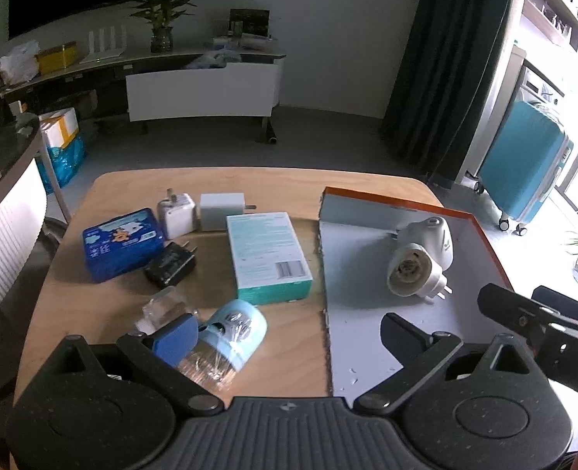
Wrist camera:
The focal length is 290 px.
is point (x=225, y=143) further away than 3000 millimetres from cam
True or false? false
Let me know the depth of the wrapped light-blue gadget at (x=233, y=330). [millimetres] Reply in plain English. The depth of the wrapped light-blue gadget at (x=233, y=330) is 193 millimetres.
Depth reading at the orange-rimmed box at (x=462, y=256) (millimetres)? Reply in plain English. The z-distance from the camera to the orange-rimmed box at (x=462, y=256) is 350 millimetres.
